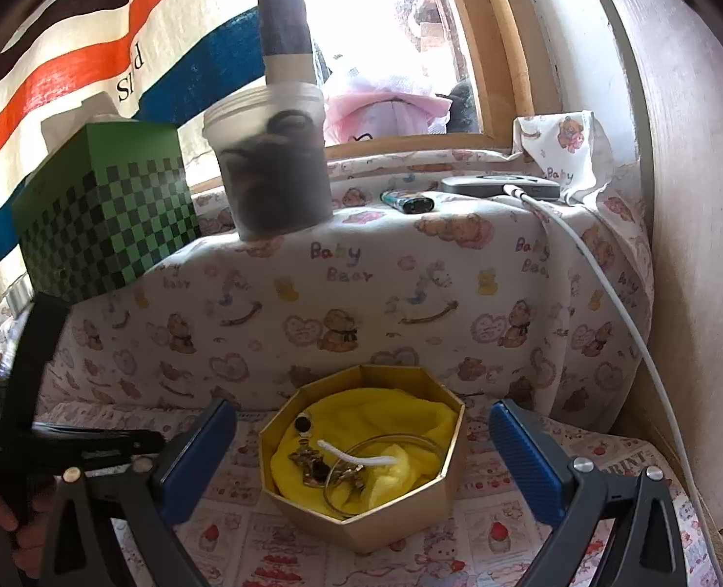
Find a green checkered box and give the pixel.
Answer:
(107, 219)

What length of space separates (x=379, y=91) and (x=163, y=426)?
437mm

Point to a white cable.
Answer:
(610, 288)

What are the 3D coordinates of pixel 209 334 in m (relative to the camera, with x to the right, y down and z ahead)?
(-0.117, 0.030, 0.207)

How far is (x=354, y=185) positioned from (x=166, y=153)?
0.19m

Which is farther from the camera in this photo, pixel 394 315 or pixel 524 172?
pixel 524 172

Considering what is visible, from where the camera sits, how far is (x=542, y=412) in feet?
0.64

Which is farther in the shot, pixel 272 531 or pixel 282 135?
pixel 282 135

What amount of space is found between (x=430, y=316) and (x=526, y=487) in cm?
13.3

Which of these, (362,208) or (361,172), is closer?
(362,208)

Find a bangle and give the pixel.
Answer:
(390,441)

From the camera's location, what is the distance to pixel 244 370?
0.22 meters

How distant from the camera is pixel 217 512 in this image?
141 mm

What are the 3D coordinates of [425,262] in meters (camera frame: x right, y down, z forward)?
(0.038, -0.019, 0.176)

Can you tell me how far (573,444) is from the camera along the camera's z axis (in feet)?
0.54

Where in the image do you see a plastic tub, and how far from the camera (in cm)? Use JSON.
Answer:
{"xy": [273, 166], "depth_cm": 17.9}

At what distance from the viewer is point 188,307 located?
0.651 ft

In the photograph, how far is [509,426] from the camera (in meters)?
0.08

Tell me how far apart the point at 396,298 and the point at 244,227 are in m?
0.12

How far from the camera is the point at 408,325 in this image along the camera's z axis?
197 mm

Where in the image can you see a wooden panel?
[698, 229]

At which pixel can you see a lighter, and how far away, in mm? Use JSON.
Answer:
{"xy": [407, 200], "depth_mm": 188}

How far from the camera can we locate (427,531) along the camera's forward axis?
0.12 m
